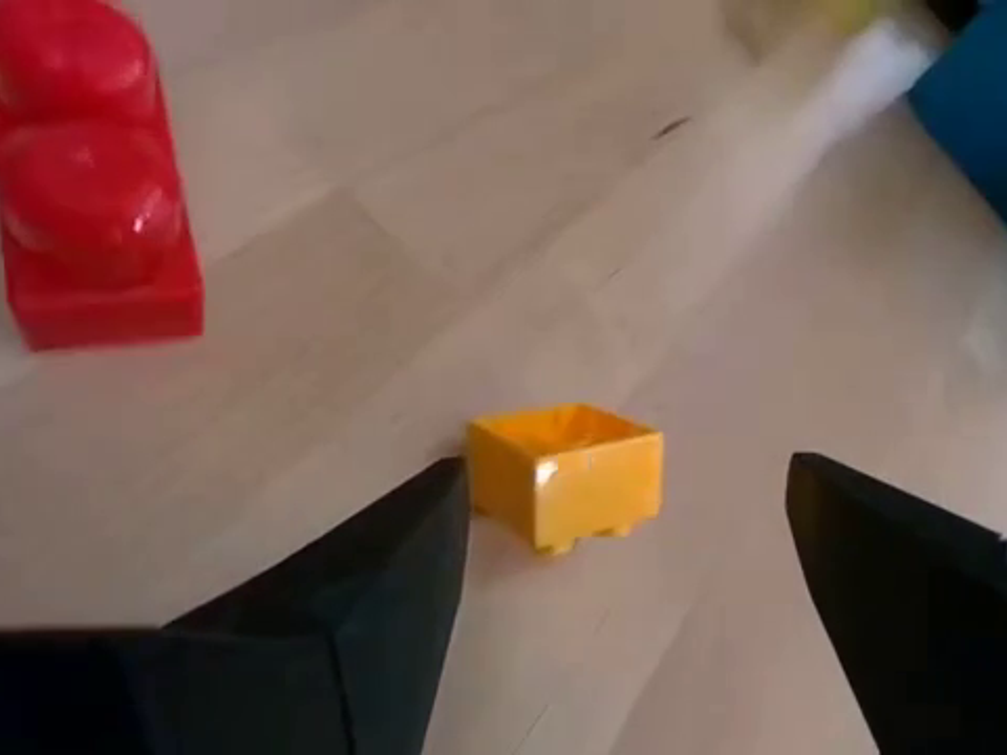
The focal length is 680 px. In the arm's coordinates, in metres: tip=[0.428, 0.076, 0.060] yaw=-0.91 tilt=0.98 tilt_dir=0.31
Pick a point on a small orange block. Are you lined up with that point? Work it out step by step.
Small orange block: pixel (563, 475)
Where the gripper would land, going straight down: (527, 545)
Gap right in the image ≈ 0.004 m
Gap up in the image ≈ 0.013 m
Image right, in the arm's axes = (cos(yaw), sin(yaw)) = (cos(-0.91), sin(-0.91)) = (0.614, -0.790)
Image up, in the arm's axes = (-sin(yaw), cos(yaw)) = (0.790, 0.614)
Move = gap right × image right + gap up × image up = 0.004 × (0.614, -0.790) + 0.013 × (0.790, 0.614) = (0.013, 0.005) m
New position = tip + move = (0.428, 0.076) + (0.013, 0.005) = (0.441, 0.081) m
Length of the move = √(0.013² + 0.005²) = 0.014 m
Lined up (within 0.02 m)? 0.014 < 0.02, so yes
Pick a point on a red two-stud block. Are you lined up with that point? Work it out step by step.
Red two-stud block: pixel (84, 179)
Where the gripper would land, going straight down: (527, 545)
Gap right in the image ≈ -0.090 m
Gap up in the image ≈ 0.050 m
Image right, in the arm's axes = (cos(yaw), sin(yaw)) = (cos(-0.91), sin(-0.91)) = (0.614, -0.790)
Image up, in the arm's axes = (-sin(yaw), cos(yaw)) = (0.790, 0.614)
Move = gap right × image right + gap up × image up = -0.090 × (0.614, -0.790) + 0.050 × (0.790, 0.614) = (-0.016, 0.102) m
New position = tip + move = (0.428, 0.076) + (-0.016, 0.102) = (0.412, 0.178) m
Length of the move = √((-0.016)² + 0.102²) = 0.103 m
Lined up (within 0.02 m)? 0.103 ≥ 0.02, so no
